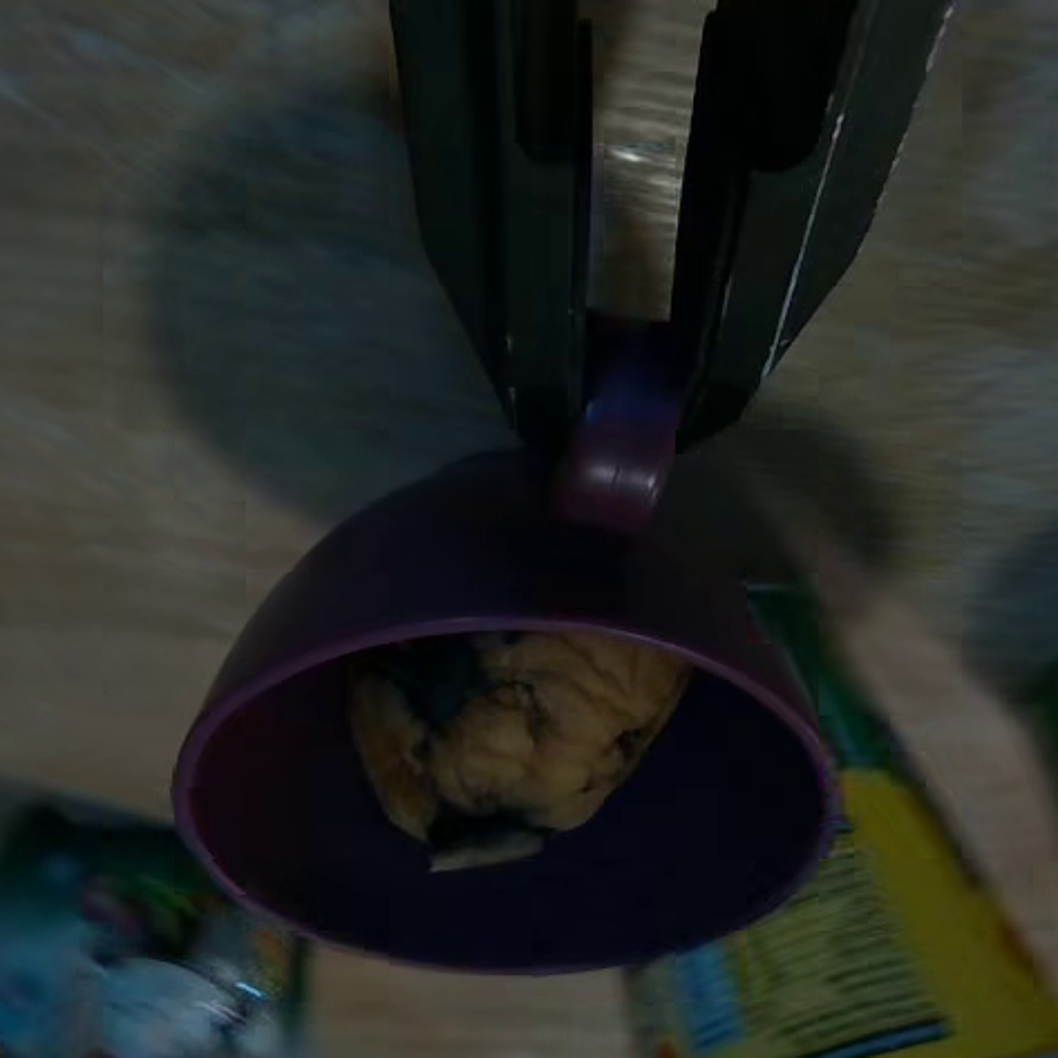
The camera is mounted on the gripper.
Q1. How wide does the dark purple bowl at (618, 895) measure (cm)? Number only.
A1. 9.2

